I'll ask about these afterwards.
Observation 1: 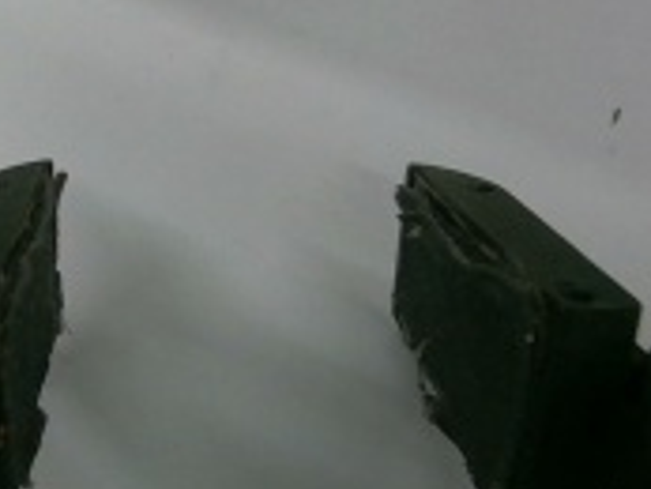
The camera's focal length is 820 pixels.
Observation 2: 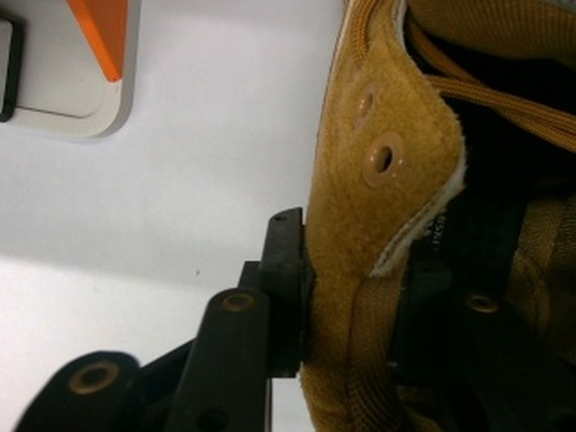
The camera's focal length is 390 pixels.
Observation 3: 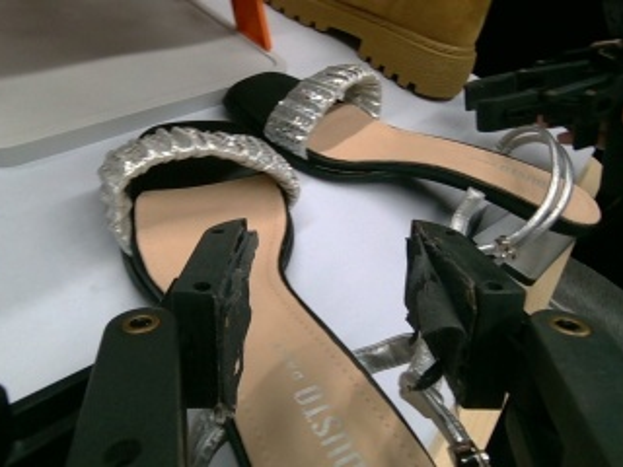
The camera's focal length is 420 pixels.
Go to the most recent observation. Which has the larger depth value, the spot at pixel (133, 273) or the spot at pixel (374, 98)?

the spot at pixel (374, 98)

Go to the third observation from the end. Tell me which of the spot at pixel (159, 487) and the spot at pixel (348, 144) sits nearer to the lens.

the spot at pixel (159, 487)

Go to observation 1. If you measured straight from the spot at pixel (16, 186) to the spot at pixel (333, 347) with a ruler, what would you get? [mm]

50 millimeters

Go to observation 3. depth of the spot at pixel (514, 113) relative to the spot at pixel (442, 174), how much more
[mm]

44 millimeters

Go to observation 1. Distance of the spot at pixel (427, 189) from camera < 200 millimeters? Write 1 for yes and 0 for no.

1

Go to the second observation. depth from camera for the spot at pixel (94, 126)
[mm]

198 millimeters

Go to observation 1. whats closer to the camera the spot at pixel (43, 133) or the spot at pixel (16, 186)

the spot at pixel (16, 186)

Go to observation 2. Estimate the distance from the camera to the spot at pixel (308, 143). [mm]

204 millimeters

